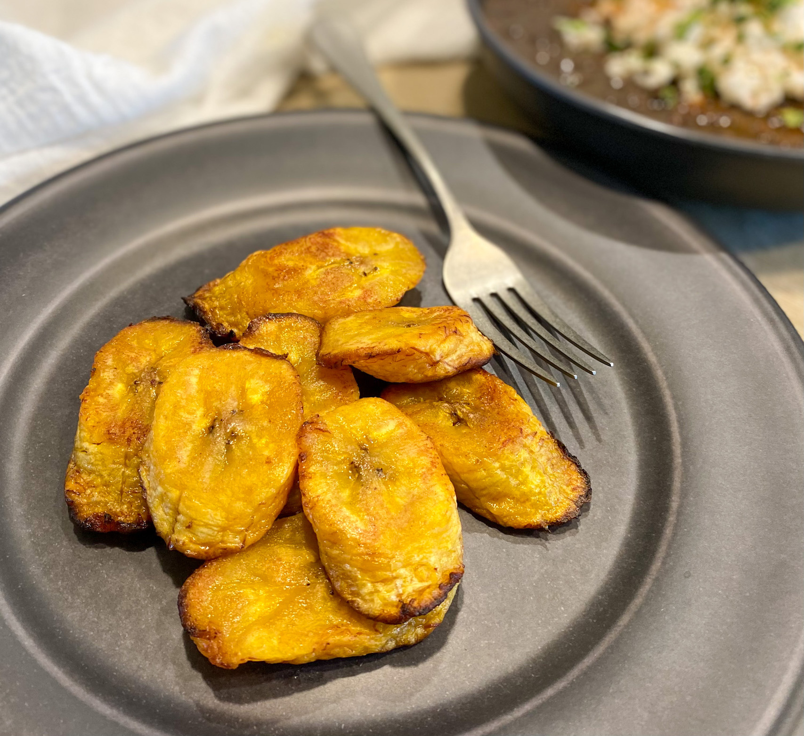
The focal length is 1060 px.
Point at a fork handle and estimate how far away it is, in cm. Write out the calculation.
Pixel: (375, 95)
Edges: (321, 16), (466, 228)
Apparent span = √((466 − 321)² + (228 − 16)²) = 257 px
Physical span ≈ 9.5 cm
Distance from the camera = focal length × physical span / apparent span = 1060 × 9.5 / 257 = 39.2 cm
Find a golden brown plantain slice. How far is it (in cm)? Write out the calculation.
Pixel: (285, 607)
Edges: (181, 593), (434, 626)
Apparent span = √((434 − 181)² + (626 − 593)²) = 255 px
Physical span ≈ 6.2 cm
Distance from the camera = focal length × physical span / apparent span = 1060 × 6.2 / 255 = 25.8 cm
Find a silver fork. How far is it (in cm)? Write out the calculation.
Pixel: (466, 249)
Edges: (320, 18), (559, 384)
Apparent span = √((559 − 320)² + (384 − 18)²) = 437 px
Physical span ≈ 13.8 cm
Distance from the camera = focal length × physical span / apparent span = 1060 × 13.8 / 437 = 33.5 cm
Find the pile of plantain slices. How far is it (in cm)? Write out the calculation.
Pixel: (313, 452)
Edges: (77, 440), (587, 476)
Apparent span = √((587 − 77)² + (476 − 440)²) = 511 px
Physical span ≈ 13.1 cm
Distance from the camera = focal length × physical span / apparent span = 1060 × 13.1 / 511 = 27.2 cm
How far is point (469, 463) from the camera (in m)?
0.278
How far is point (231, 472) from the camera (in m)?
0.263
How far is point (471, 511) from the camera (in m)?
0.288
